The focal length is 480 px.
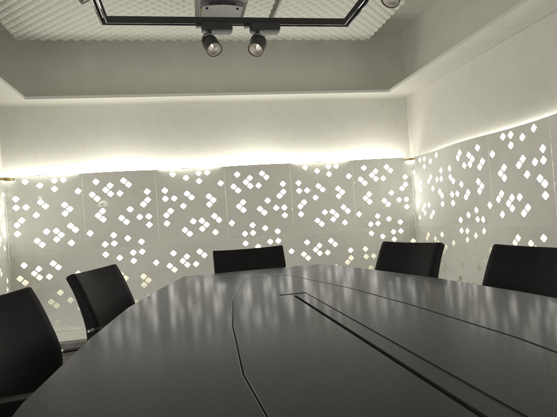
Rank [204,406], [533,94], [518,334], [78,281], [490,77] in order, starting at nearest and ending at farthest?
[204,406] < [518,334] < [78,281] < [533,94] < [490,77]

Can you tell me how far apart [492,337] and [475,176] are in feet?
9.61

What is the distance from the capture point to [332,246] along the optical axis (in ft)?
14.5

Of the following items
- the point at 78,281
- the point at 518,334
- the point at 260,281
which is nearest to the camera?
the point at 518,334

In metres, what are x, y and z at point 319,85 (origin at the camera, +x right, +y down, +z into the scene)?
(0.39, -1.18, 4.61)

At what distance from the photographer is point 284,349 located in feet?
3.12

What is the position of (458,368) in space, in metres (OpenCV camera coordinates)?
(0.29, 0.25, 0.77)

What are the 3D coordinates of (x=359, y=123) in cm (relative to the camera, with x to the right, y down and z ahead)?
(79, -83, 468)

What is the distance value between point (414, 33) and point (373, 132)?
98 centimetres

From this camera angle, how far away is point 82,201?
13.3ft

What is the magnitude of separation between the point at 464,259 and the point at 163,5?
9.79ft

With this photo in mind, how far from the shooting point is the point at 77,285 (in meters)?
1.86

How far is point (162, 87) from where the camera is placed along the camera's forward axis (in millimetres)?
4335

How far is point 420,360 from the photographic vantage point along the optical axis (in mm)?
827

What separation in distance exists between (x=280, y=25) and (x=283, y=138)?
5.59 feet

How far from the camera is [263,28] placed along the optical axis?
9.22ft

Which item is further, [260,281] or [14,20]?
[14,20]

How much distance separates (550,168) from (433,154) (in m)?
1.39

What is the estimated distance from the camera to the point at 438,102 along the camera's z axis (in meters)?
4.20

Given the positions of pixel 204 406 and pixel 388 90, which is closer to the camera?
pixel 204 406

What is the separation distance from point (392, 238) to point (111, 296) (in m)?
3.18

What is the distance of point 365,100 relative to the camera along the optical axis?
470 cm

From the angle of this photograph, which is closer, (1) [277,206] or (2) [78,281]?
(2) [78,281]
